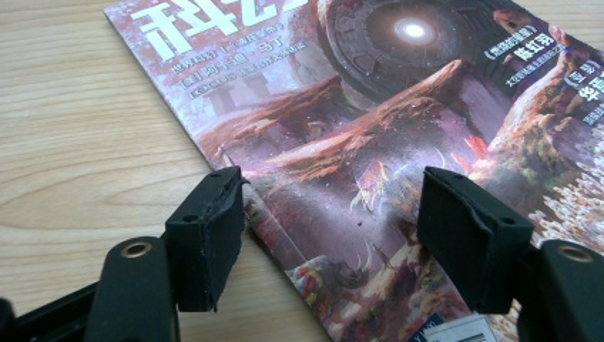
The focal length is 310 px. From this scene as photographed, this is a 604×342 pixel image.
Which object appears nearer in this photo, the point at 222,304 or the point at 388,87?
the point at 222,304

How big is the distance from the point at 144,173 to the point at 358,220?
8.6 centimetres

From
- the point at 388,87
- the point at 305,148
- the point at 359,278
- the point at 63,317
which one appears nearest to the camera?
the point at 63,317

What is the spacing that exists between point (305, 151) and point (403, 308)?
0.197 ft

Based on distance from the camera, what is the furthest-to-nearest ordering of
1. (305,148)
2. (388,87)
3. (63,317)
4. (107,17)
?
1. (107,17)
2. (388,87)
3. (305,148)
4. (63,317)

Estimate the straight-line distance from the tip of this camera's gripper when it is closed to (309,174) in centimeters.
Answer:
1.1

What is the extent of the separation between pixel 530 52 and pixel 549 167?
80mm

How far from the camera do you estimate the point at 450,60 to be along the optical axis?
154 millimetres

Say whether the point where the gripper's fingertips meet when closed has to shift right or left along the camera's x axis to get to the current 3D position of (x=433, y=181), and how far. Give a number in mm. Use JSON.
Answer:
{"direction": "right", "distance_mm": 28}

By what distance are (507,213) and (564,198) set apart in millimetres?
58

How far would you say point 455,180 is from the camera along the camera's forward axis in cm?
8.6

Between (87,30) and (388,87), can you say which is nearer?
(388,87)

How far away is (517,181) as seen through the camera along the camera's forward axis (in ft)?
0.364

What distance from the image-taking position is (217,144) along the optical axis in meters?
0.113

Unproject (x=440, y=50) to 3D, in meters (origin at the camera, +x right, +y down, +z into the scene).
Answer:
(0.071, -0.062, 0.158)

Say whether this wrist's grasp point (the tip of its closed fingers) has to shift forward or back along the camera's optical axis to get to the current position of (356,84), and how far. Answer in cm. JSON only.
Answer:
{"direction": "forward", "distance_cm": 2.6}

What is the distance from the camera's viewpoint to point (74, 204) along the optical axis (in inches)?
4.55

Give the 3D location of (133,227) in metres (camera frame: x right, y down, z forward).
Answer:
(-0.062, 0.020, 0.113)

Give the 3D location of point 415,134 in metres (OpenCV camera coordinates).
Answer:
(0.045, -0.015, 0.123)

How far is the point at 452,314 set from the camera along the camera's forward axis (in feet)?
0.289

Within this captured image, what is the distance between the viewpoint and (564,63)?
15.6 cm

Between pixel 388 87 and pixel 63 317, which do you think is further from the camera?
pixel 388 87

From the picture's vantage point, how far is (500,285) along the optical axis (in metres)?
0.069

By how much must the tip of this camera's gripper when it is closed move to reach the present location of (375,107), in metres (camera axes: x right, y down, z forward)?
(0.021, -0.035, 0.018)

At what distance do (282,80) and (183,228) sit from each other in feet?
0.300

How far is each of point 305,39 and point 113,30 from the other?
102mm

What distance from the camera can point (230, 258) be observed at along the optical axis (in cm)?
8.2
